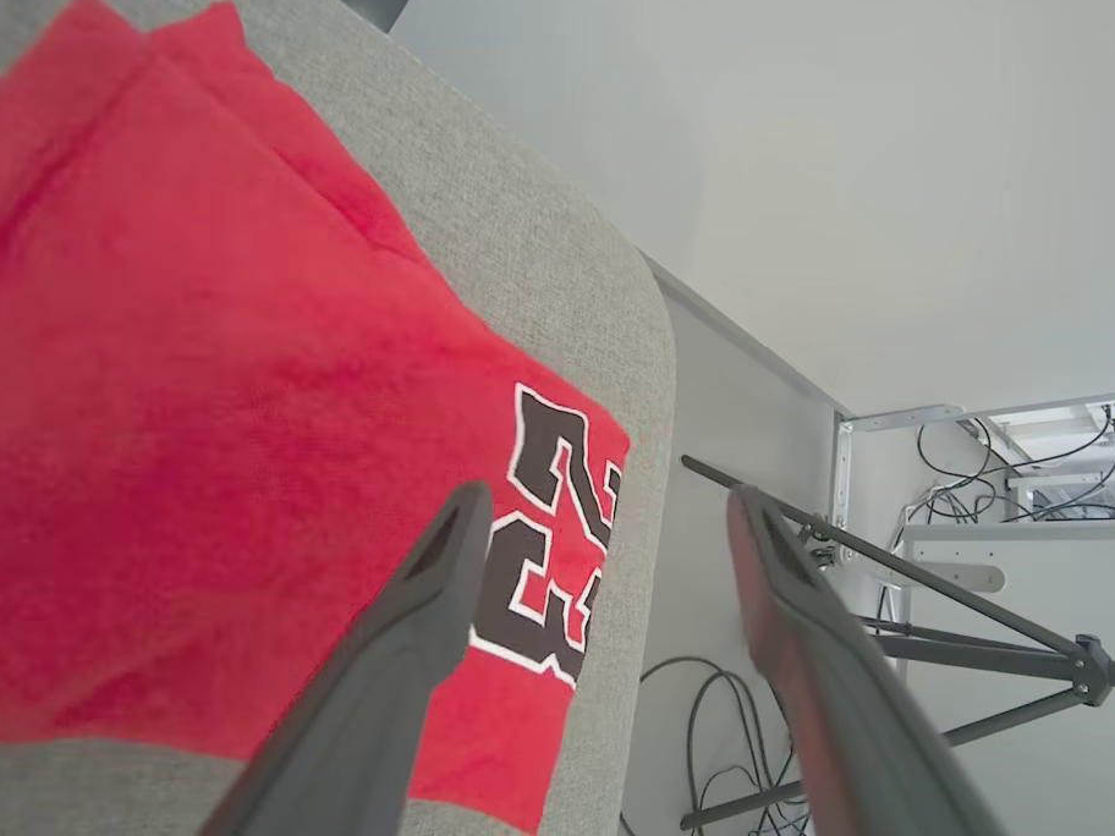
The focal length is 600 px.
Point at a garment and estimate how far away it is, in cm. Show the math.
Pixel: (175, 391)
Edge pixels: (159, 744), (268, 69)
Size in pixels = √((268 − 159)² + (744 − 69)²) = 684 px
Real size ≈ 20.9 cm
Depth = focal length × real size ÷ size in pixels = 600 × 20.9 ÷ 684 = 18.3 cm
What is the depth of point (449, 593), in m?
0.084
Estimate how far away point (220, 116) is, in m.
0.188
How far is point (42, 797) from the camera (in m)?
0.136
